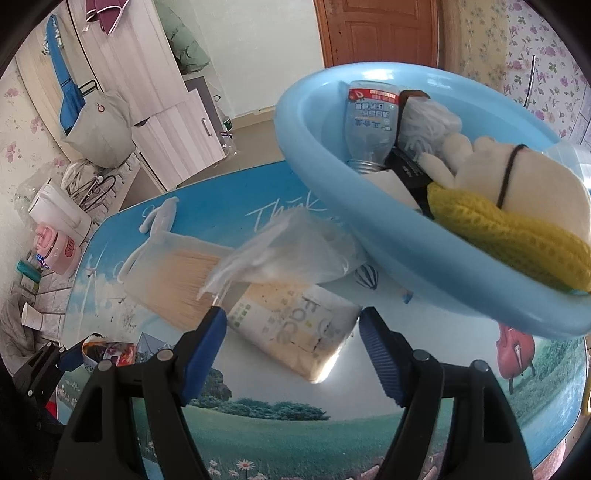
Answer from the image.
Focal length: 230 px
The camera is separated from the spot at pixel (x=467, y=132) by sixteen centimetres.
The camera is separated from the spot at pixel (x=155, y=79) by fifty-one centimetres.
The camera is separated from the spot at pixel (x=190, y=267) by sixteen centimetres.
